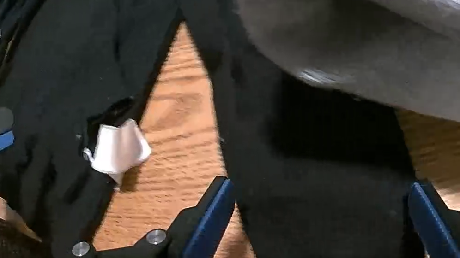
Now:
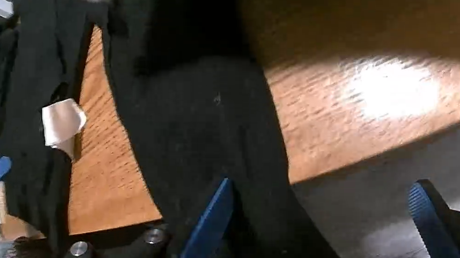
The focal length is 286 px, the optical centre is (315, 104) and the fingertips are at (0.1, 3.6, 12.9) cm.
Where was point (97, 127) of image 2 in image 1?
[170, 169]
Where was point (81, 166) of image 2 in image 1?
[131, 200]
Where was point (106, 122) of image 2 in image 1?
[190, 171]
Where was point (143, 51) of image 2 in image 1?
[278, 119]
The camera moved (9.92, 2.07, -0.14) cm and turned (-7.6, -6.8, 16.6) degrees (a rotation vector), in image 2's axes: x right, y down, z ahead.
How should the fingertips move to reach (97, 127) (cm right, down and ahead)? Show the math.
Same point in image 1: (170, 169)
Lens distortion: too large to triangulate
Depth ≈ 15.9 cm
Right of the camera ≈ -15.5 cm
Down from the camera ≈ 1.7 cm
From the fingertips = (right, down, depth) - fingertips = (-15.5, 1.7, 15.9) - (0.1, 3.6, 12.9) = (-15.6, -1.9, 3.0) cm
Is that point where the fingertips would close? no
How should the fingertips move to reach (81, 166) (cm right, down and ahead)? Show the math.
Same point in image 1: (131, 200)
Lens distortion: too large to triangulate
Depth ≈ 16.4 cm
Right of the camera ≈ -18.3 cm
Down from the camera ≈ 4.8 cm
From the fingertips = (right, down, depth) - fingertips = (-18.3, 4.8, 16.4) - (0.1, 3.6, 12.9) = (-18.4, 1.2, 3.5) cm
Is that point where the fingertips would close? no
